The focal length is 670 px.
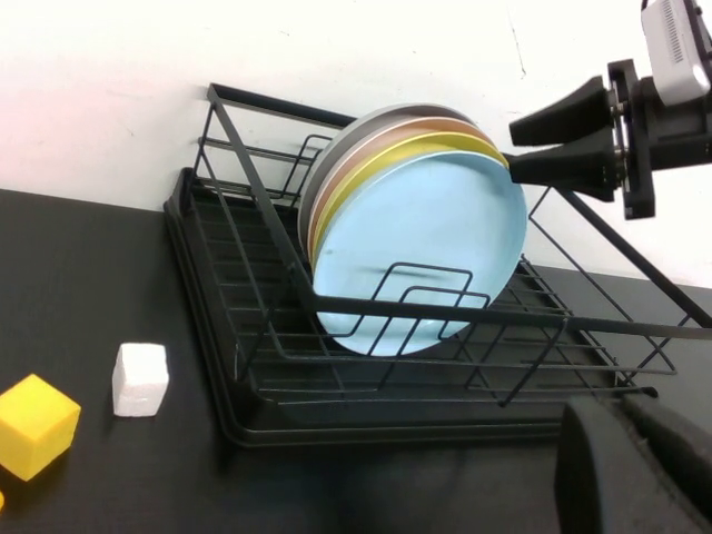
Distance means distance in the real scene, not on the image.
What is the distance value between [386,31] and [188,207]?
26.4 centimetres

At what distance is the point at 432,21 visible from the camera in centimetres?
68.5

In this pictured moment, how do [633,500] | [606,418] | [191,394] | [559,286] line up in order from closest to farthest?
[633,500]
[606,418]
[191,394]
[559,286]

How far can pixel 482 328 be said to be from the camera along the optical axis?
2.425ft

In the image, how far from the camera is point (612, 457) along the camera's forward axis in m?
0.089

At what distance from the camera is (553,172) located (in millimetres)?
517

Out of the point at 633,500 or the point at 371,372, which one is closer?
the point at 633,500

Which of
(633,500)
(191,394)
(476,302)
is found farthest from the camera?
(476,302)

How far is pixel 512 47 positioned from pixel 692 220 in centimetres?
47.2

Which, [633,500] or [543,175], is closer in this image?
[633,500]

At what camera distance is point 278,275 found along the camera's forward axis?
0.665 m

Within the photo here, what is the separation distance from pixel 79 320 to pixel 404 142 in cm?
28.9

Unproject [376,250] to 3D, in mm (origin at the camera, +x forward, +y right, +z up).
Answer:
(579, 21, 22)

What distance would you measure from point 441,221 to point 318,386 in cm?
17.9

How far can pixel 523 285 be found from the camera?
2.801 ft

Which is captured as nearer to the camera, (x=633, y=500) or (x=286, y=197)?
(x=633, y=500)

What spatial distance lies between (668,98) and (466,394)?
31.5cm

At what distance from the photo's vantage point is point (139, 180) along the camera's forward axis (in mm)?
678

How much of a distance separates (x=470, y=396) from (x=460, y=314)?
16.0cm

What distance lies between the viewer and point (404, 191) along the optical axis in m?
0.558

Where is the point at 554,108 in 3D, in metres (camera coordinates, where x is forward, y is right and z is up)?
(0.528, 0.158, 0.131)

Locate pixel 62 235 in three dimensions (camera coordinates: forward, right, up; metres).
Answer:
(0.594, -0.253, 0.036)

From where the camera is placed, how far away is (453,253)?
0.614m
